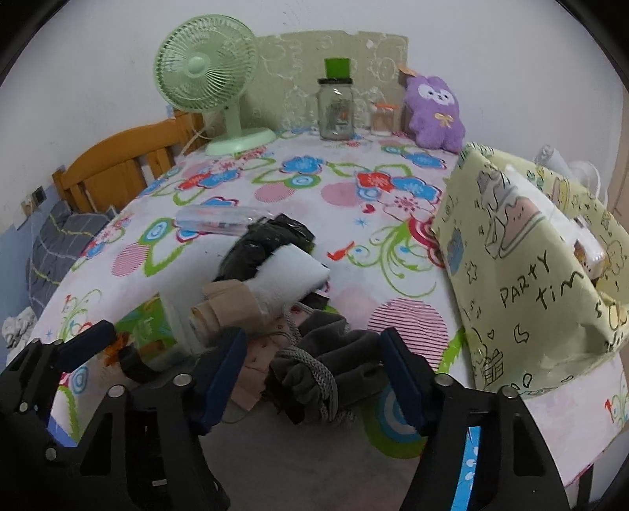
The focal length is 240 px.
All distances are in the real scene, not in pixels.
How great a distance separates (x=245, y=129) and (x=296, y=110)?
0.463 ft

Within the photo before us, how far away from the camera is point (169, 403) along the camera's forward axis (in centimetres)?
5.8

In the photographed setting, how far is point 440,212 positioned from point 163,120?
778 millimetres

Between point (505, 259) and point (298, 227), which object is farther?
point (298, 227)

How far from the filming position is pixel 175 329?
131 mm

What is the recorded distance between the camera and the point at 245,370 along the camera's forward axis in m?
0.126

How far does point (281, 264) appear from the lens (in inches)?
6.14

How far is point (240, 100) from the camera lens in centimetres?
51.2

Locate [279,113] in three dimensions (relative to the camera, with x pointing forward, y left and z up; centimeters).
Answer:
(53.8, 8.8, 41.1)

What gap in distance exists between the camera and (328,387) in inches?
3.64

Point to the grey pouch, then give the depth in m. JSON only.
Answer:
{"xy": [326, 370], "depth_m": 0.096}

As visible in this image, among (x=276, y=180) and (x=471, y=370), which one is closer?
(x=471, y=370)

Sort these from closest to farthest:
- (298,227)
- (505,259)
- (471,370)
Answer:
(505,259) < (471,370) < (298,227)

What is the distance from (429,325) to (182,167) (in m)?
0.530

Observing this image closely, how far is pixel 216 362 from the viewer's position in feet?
0.270

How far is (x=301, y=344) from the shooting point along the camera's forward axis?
11.2 centimetres

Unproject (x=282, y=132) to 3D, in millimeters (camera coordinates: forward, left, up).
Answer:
(548, 77, 351)

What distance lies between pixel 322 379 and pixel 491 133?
777mm
